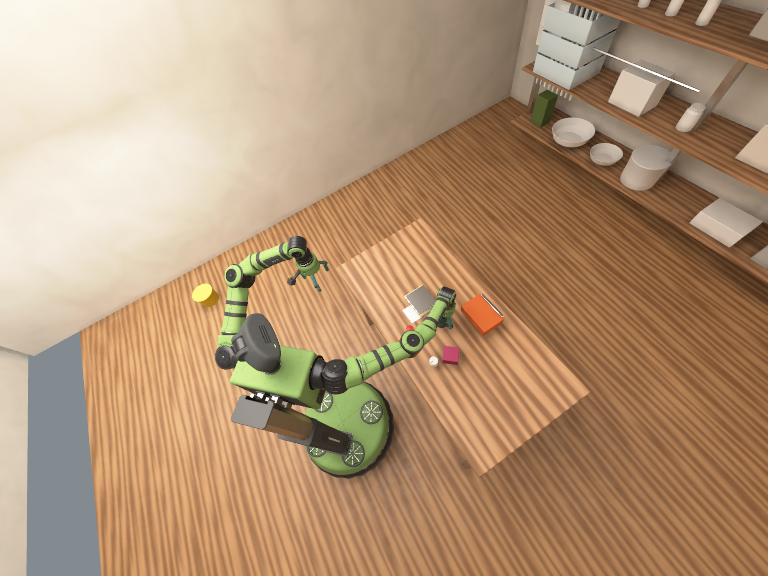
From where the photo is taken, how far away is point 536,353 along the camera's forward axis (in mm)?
1495

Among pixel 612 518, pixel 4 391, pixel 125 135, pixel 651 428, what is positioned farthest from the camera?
pixel 4 391

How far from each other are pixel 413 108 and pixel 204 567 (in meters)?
3.82

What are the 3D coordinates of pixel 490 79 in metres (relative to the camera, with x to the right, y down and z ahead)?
(1.104, -2.162, 3.388)

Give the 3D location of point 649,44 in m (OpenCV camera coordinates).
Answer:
(1.859, -1.705, 2.287)

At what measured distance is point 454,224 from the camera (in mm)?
2915

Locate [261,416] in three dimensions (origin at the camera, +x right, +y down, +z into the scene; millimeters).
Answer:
(-388, 407, 1035)

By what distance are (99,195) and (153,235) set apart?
1.518 ft

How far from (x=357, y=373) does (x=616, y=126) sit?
122.99 inches

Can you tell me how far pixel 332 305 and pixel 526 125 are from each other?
2485 millimetres

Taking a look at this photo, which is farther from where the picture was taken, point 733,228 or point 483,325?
point 733,228

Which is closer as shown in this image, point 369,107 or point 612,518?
point 612,518

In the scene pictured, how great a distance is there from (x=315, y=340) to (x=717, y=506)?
2554mm

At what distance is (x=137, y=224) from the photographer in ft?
8.31

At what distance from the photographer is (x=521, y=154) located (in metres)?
3.23

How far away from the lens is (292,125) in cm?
263.0

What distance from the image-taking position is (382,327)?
5.474 feet

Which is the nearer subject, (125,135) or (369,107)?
(125,135)

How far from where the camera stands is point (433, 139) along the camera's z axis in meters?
3.53

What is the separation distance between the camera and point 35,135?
188.0 centimetres

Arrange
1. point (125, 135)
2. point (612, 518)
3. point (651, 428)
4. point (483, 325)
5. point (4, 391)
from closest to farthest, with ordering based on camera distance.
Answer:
1. point (483, 325)
2. point (612, 518)
3. point (651, 428)
4. point (125, 135)
5. point (4, 391)

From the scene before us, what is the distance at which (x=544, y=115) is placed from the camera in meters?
2.95

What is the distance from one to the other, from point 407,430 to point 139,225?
2.53m
